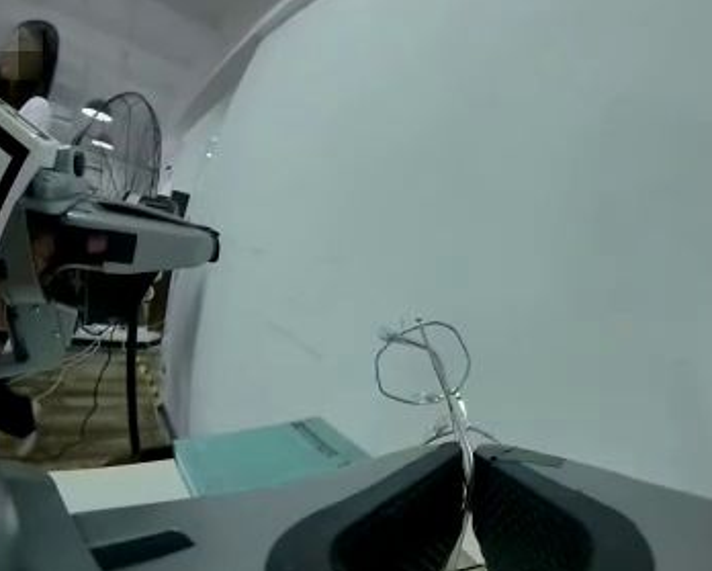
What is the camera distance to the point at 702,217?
0.165 m

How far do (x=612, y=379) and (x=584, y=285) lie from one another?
0.102 metres

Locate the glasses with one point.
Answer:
[422,361]

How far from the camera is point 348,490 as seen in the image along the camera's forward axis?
0.076 metres

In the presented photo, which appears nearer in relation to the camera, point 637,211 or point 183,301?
point 637,211

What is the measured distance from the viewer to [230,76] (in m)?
1.990

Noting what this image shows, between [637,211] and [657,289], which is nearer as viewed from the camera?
[657,289]

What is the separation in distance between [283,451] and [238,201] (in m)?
0.827

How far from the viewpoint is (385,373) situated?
44.9cm

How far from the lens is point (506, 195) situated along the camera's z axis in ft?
1.111

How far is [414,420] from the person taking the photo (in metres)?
0.398

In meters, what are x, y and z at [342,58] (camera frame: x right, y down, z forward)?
(-0.072, -0.588, 0.741)

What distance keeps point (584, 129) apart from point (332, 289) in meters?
0.464

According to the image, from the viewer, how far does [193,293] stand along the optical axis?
4.169 ft

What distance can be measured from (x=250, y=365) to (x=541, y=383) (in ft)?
2.260

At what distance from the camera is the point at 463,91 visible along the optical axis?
418 millimetres

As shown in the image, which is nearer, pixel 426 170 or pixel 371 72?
pixel 426 170

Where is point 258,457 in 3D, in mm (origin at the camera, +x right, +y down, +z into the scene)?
(-144, 229, 412)
